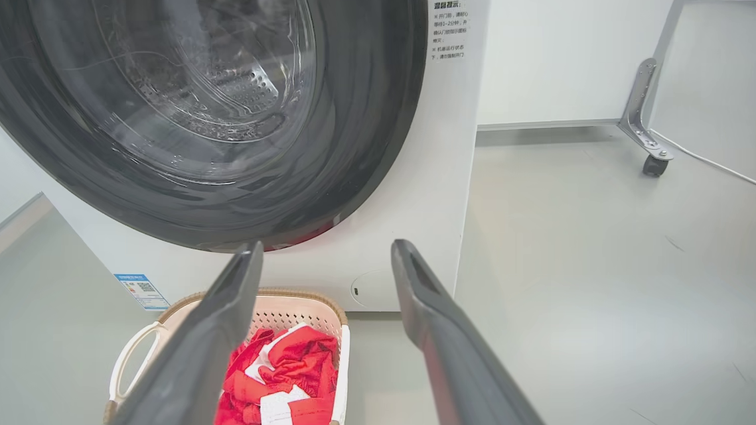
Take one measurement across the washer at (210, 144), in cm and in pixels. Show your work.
True span ≈ 56.1 cm
Edges: (17, 144), (473, 144)
Apparent span = 473 - 17 = 456 px
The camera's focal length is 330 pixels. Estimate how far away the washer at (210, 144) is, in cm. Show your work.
Distance = focal length * true span / apparent span = 330 * 56.1 / 456 = 40.6 cm
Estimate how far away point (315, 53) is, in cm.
32.2
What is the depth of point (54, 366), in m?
0.631
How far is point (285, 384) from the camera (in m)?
0.436
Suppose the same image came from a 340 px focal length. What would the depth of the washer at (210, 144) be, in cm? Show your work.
Distance = focal length * true span / apparent span = 340 * 56.1 / 456 = 41.8 cm
